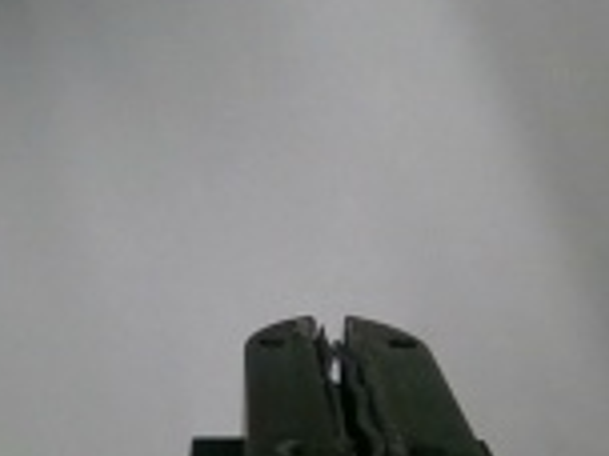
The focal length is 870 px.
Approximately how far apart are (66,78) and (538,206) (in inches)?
5.08

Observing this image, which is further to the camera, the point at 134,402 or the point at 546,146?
the point at 546,146

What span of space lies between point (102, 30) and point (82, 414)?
111 millimetres

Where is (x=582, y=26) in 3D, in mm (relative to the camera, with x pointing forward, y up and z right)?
(234, 51, 70)

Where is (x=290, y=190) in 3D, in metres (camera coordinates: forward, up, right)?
(0.219, 0.009, -0.004)

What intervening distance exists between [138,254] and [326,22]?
8.2cm

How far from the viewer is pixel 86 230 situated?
0.218 metres

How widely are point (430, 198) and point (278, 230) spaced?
0.123 ft

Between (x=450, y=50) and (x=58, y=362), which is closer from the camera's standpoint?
(x=58, y=362)

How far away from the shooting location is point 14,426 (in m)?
0.196

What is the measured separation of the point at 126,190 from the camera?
222 mm

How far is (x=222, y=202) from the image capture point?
0.717 ft

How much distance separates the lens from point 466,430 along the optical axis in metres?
0.080

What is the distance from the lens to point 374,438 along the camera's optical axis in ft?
0.265

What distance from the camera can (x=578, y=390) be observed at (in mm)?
190

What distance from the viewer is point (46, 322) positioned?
20.8 cm

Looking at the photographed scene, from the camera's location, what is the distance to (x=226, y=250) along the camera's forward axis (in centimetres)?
21.3

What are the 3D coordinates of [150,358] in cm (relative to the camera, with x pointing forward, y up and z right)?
(20.1, -3.1, -3.7)

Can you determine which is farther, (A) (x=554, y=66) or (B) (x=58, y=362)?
(A) (x=554, y=66)

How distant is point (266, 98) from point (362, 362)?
14.5 cm

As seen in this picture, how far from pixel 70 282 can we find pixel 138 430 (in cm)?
4.3
